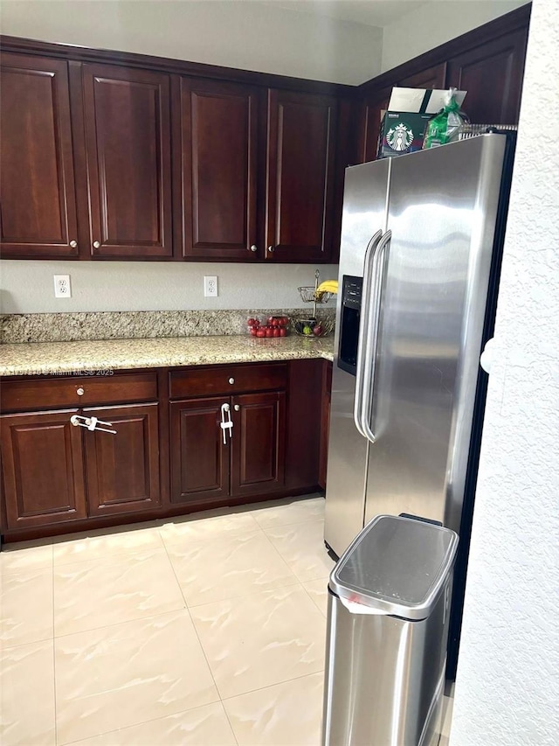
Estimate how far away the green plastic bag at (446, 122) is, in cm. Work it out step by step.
Edge pixels: (455, 88), (434, 147)
Real size: about 21.0 cm
Size in pixels = sqrt((455 - 434)^2 + (147 - 88)^2) = 63 px
Focal length: about 560 px
Distance from the camera = focal length * real size / size in pixels = 560 * 21.0 / 63 = 186.7 cm
